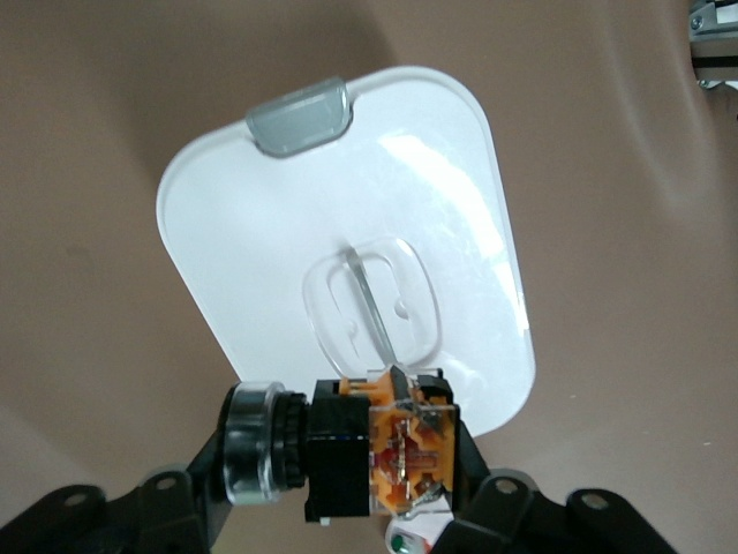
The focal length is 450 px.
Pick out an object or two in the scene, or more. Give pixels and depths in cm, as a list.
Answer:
- orange switch (386, 444): 12.2 cm

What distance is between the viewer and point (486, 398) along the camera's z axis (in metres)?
0.40

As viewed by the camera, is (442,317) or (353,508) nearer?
(353,508)

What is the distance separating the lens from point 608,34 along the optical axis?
1.405 feet

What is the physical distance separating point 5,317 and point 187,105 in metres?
0.30

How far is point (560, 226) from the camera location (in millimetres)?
509

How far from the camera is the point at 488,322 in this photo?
1.211 feet

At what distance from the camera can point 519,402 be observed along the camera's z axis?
40.8cm

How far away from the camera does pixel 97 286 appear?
46.1 centimetres

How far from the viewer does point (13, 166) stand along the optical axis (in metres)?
0.40

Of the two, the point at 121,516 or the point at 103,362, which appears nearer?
the point at 121,516

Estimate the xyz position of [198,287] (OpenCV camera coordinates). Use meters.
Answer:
(-0.123, 0.004, 0.317)

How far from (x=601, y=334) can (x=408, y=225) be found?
0.40 meters

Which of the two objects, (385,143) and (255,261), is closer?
(385,143)

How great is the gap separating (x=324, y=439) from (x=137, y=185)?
0.40 metres

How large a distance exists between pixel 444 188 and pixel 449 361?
0.15 meters

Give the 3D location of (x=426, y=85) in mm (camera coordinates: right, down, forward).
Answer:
(34, -124, 282)

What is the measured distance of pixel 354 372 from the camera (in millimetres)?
371
